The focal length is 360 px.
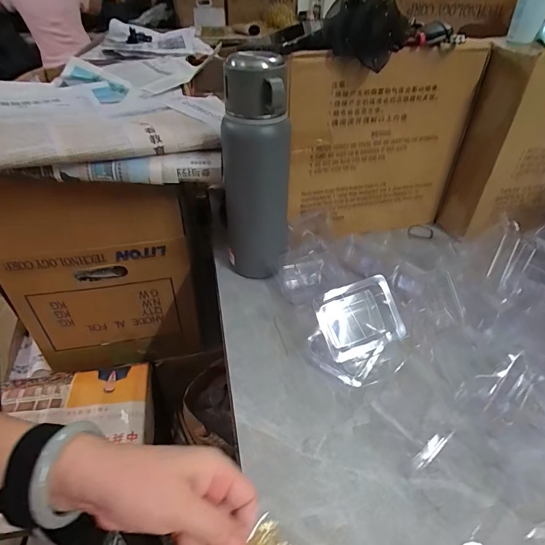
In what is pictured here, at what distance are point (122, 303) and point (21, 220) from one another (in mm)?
221

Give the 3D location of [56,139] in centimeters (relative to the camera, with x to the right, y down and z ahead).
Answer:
(-25.7, -15.8, 43.4)

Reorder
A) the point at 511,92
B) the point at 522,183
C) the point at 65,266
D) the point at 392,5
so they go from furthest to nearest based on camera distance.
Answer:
the point at 65,266, the point at 522,183, the point at 511,92, the point at 392,5

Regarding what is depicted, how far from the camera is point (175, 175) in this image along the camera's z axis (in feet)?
1.56

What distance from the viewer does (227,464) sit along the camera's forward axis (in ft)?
0.86

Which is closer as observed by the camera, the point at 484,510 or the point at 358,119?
the point at 484,510

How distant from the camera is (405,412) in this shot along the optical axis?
36.8 cm

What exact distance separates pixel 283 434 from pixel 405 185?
43.0 cm

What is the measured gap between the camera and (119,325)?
2.407ft

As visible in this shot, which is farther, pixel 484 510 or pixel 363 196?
pixel 363 196

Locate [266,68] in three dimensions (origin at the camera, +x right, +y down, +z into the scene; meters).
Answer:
(-0.006, -0.209, 0.374)

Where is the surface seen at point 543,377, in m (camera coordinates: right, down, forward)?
(0.280, 0.108, 0.376)

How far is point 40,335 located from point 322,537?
0.65 metres

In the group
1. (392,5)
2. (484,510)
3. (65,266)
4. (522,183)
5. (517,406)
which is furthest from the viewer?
(65,266)

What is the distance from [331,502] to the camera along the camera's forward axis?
306 millimetres

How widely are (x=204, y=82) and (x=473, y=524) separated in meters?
1.11

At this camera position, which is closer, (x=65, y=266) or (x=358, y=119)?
(x=358, y=119)

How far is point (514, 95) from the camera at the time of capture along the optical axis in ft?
1.56

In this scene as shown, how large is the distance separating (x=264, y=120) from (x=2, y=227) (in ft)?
1.47

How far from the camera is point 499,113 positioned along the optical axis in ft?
1.66

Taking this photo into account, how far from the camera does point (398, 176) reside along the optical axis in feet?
1.88

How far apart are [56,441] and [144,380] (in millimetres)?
456

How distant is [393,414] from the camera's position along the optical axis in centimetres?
36.6
